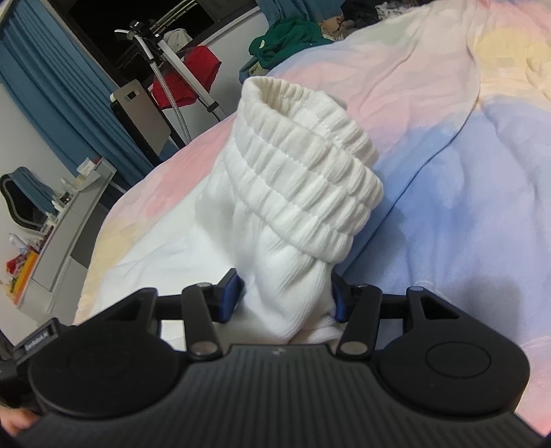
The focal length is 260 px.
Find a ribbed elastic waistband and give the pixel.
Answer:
[303,172]

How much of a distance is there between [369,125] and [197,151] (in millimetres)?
382

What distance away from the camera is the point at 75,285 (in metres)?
1.040

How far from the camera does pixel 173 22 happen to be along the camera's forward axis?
1572mm

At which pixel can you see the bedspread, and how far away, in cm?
(464, 172), 18.1 cm

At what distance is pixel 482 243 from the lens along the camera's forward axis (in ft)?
0.454

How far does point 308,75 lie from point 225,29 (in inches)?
55.55

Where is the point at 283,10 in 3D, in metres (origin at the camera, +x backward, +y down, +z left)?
(-1.223, -1.285, -0.010)

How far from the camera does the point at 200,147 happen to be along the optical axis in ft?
1.743

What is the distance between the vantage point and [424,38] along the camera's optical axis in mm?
355

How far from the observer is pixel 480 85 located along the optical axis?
0.233 m

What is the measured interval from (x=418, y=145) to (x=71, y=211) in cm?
175.2

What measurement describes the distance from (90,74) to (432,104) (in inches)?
81.75

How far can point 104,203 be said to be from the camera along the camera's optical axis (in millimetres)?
1883

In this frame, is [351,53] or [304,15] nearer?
[351,53]

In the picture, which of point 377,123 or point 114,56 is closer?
point 377,123

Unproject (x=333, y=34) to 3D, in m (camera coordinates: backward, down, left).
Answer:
(-1.153, -1.019, -0.288)

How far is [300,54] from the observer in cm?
48.0

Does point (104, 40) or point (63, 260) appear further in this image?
point (104, 40)
